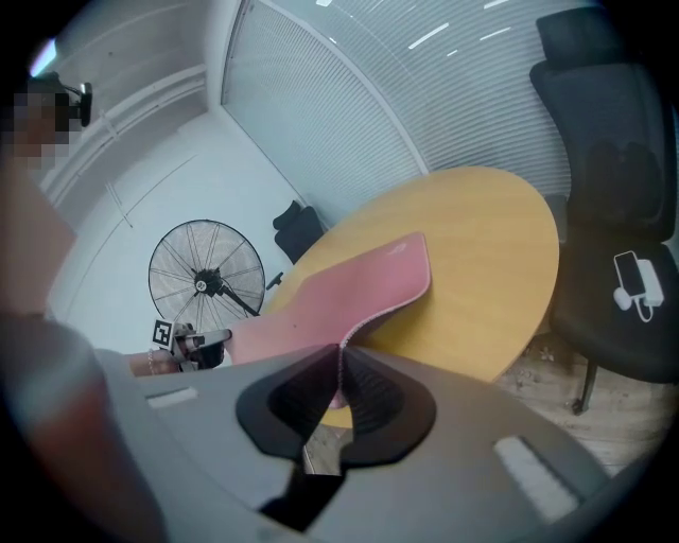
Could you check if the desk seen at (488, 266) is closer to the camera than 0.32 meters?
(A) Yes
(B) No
(A) Yes
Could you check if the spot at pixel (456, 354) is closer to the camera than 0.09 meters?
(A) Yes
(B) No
(B) No
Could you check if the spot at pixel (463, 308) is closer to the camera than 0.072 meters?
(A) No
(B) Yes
(A) No
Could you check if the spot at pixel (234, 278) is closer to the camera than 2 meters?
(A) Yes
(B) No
(A) Yes
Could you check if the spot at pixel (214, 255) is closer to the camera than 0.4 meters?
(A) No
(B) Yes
(A) No
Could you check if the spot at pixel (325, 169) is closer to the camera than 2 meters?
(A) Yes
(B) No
(A) Yes
